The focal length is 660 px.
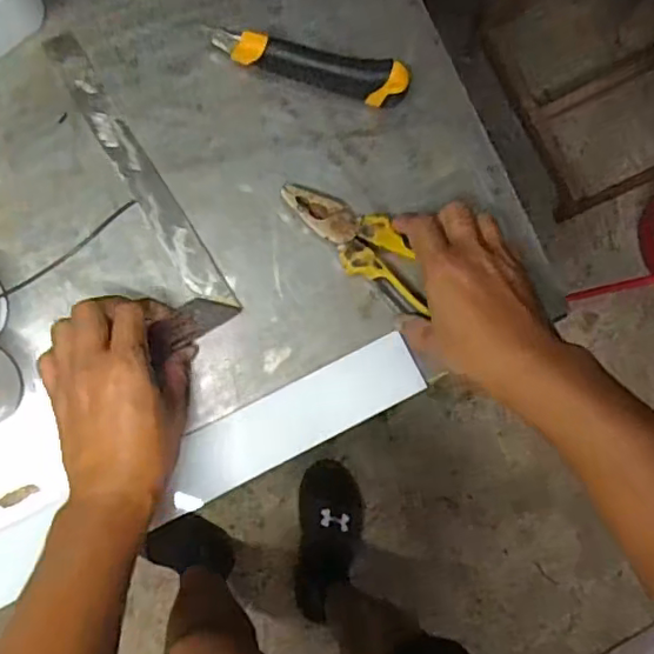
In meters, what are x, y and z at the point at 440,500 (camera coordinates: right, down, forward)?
(0.232, 0.354, 1.353)

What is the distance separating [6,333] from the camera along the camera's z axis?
496mm

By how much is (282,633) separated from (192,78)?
43.10 inches

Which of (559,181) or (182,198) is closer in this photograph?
(182,198)

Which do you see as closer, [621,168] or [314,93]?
[314,93]

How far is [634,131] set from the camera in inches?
56.68

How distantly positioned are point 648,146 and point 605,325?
1.353 ft

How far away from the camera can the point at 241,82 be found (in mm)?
524

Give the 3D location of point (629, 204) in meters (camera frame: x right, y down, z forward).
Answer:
(0.627, -0.254, 1.372)

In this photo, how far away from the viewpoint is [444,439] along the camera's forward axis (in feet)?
4.416

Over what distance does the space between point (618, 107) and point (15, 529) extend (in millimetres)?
1432

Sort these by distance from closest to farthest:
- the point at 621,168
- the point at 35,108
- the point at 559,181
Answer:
the point at 35,108 → the point at 559,181 → the point at 621,168

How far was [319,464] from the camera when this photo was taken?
1.253 m

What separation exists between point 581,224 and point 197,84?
105.4 centimetres

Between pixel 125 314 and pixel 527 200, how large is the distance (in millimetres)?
1120

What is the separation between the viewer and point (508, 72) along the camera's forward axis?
130.9 cm

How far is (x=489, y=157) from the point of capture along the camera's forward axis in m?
0.548

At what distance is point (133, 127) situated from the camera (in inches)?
20.22

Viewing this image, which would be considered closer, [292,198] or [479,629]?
[292,198]

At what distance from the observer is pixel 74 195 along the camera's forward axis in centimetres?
50.8

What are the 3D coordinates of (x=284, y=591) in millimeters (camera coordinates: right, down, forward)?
(-83, 510, 1280)

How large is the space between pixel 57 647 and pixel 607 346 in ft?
4.135

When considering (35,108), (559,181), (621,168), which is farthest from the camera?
(621,168)
